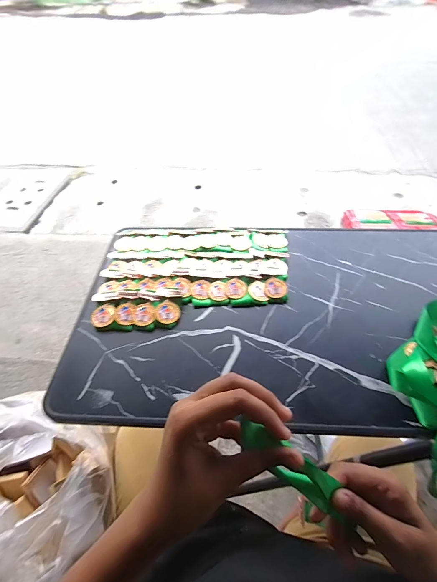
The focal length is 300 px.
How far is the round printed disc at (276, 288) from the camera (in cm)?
50.3
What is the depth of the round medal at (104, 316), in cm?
47.1
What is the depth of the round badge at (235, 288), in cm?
50.4
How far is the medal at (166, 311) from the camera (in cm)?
47.5
